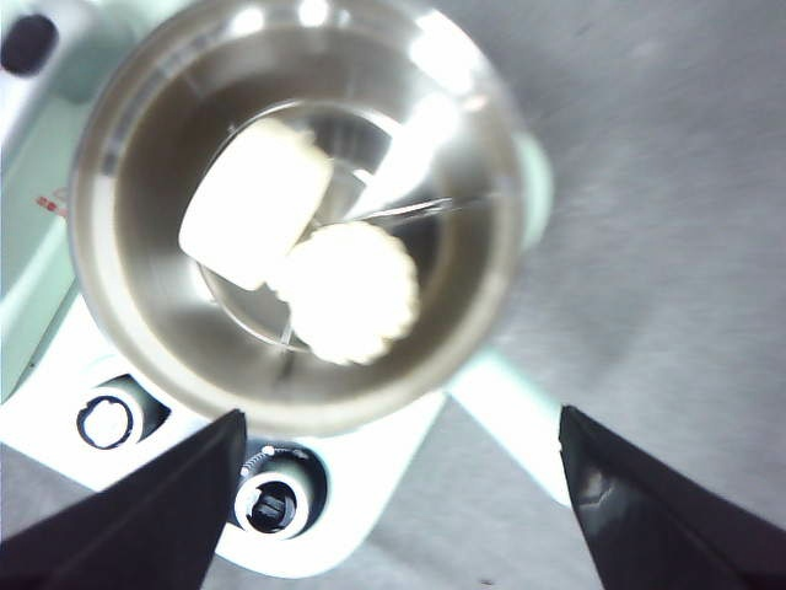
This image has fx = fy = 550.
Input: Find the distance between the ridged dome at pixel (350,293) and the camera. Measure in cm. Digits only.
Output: 21
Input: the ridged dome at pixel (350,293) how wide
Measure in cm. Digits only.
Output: 5
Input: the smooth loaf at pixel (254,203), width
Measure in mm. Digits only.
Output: 39
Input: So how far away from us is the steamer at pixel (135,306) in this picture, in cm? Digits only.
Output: 19
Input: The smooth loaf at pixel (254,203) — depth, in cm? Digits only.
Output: 19
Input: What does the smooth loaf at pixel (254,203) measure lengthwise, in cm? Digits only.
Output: 6
